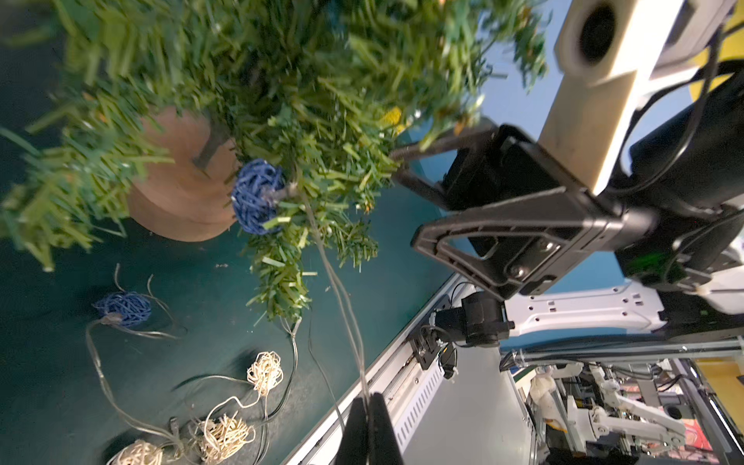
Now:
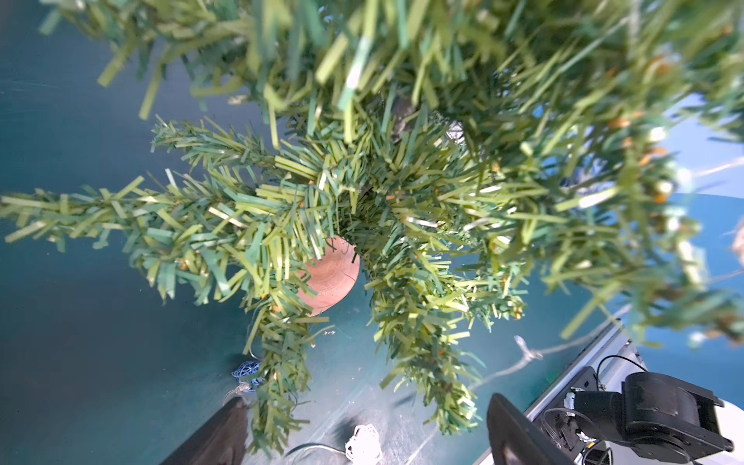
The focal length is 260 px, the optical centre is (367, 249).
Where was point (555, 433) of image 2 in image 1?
[422, 342]
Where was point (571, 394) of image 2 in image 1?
[433, 314]
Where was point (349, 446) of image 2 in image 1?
[251, 372]
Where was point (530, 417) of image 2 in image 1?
[405, 333]
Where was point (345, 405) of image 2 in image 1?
[244, 335]
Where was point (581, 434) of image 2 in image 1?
[439, 340]
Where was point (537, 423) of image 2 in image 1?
[410, 337]
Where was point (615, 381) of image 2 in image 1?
[460, 300]
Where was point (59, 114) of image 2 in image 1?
out of view
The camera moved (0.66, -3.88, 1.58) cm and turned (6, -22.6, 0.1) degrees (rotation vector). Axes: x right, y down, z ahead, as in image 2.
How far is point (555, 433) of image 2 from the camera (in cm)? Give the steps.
Same point in image 1: (422, 342)
Lens distortion: small, but non-square pixels can throw off triangulation
Depth by eye ≈ 38.1 cm
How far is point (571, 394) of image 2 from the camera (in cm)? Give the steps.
Same point in image 1: (433, 314)
Lens distortion: small, but non-square pixels can throw off triangulation
Depth by eye ≈ 41.3 cm
